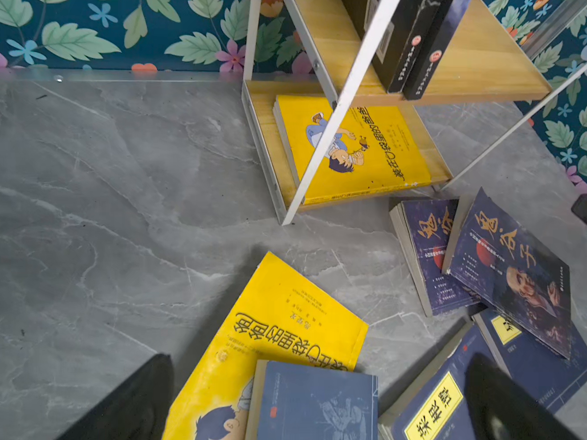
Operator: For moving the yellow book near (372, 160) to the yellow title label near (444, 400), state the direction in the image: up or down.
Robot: Down.
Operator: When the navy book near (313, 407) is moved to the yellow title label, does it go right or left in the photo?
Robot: Right.
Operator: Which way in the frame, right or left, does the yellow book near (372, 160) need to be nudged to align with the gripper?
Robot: Left.
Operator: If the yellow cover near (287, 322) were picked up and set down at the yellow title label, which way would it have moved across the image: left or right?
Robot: Right.
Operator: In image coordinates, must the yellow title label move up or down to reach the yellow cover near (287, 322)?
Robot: Up.
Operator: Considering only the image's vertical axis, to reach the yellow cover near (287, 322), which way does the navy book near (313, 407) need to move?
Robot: Up.
